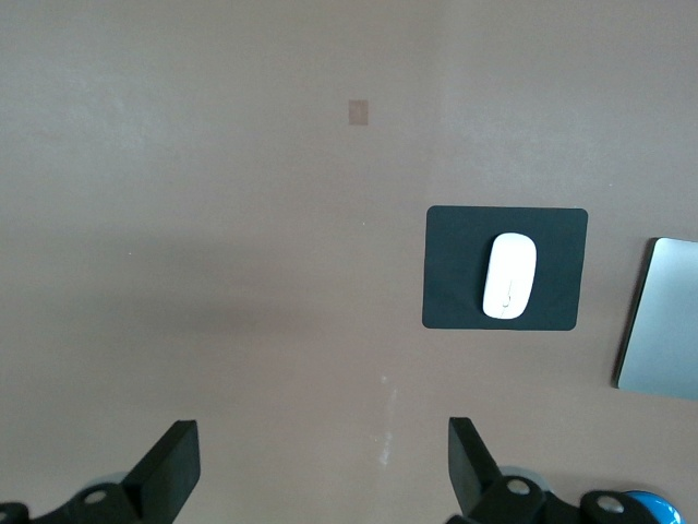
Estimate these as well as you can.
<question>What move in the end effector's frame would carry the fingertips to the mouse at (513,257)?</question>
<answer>212 mm right, 42 mm up and 373 mm forward</answer>
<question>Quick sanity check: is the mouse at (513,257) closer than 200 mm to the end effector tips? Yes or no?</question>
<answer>no</answer>
